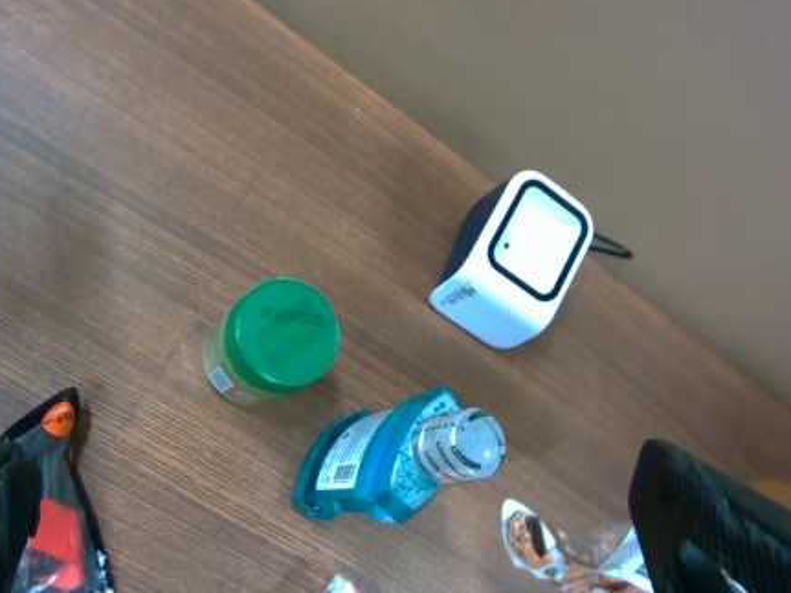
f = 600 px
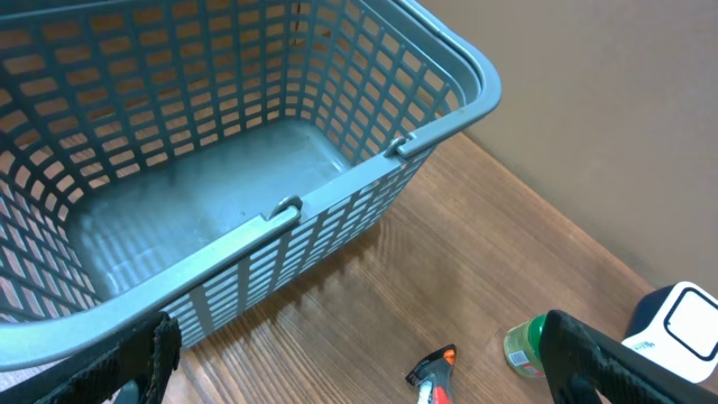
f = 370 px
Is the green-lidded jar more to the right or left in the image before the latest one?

left

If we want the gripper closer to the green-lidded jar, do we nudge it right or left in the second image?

right

